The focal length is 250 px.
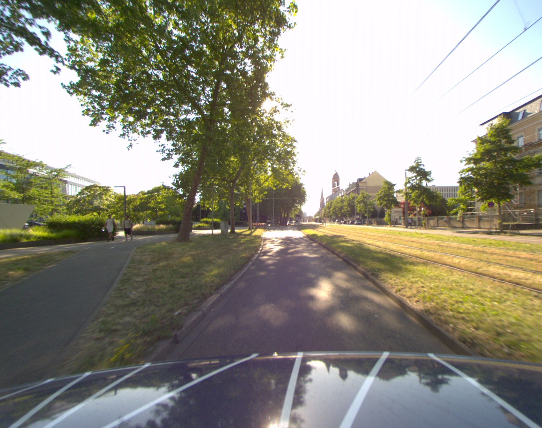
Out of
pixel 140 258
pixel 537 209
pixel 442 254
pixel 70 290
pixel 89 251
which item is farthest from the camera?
pixel 537 209

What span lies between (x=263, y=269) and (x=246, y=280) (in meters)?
1.62

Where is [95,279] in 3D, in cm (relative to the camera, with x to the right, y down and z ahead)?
(-452, 175, 724)

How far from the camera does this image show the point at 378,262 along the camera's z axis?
8085 millimetres

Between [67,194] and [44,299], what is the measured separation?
48308mm

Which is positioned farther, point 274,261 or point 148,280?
point 274,261

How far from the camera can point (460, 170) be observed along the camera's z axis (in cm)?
2368

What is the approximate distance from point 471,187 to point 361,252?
21018 mm

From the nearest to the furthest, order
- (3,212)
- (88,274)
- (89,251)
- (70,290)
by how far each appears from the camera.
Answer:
(70,290) → (88,274) → (89,251) → (3,212)

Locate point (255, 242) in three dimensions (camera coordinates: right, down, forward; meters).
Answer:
(-0.96, 2.13, 18.51)

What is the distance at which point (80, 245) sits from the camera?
16779mm

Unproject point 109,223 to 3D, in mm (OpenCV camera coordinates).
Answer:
(-10487, 700, 18245)

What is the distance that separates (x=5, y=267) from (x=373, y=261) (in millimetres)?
12140

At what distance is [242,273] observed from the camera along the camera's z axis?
8.00 meters

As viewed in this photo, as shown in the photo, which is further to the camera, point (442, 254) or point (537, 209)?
point (537, 209)

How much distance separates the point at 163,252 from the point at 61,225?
10.3 metres

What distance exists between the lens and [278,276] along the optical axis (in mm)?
7778

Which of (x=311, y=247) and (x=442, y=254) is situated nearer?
(x=442, y=254)

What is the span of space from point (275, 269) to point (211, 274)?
2.31 metres

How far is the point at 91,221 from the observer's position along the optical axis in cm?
1884

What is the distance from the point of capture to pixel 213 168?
15375 millimetres

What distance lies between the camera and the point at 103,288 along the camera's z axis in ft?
20.8

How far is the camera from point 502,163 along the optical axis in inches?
835
